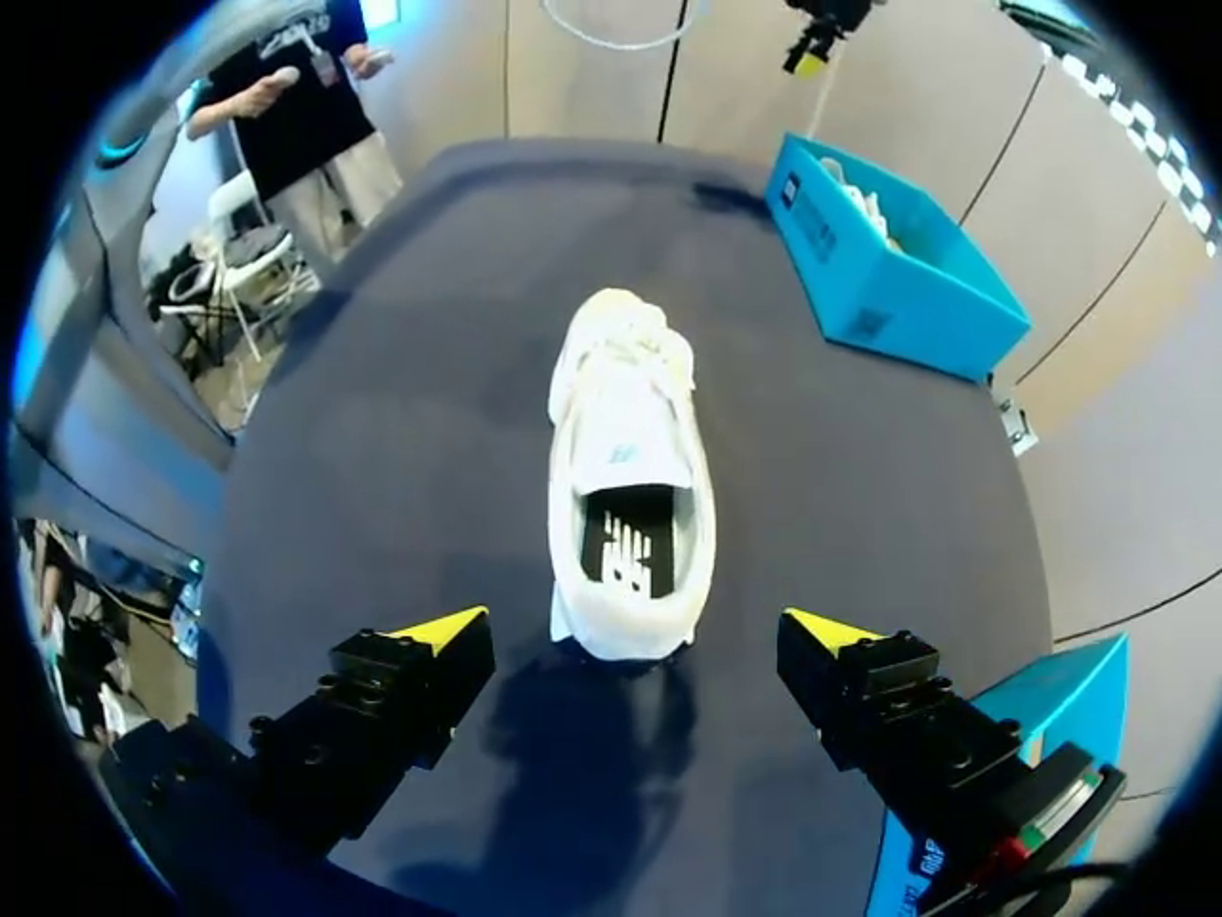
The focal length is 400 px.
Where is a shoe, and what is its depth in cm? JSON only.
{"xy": [631, 373], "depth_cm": 22.9}
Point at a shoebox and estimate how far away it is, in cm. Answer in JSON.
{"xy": [919, 297], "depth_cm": 32.3}
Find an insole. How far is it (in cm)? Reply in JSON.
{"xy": [631, 520], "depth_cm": 25.2}
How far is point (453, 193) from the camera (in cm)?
48.3
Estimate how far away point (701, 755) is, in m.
0.221
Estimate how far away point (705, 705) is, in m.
0.238
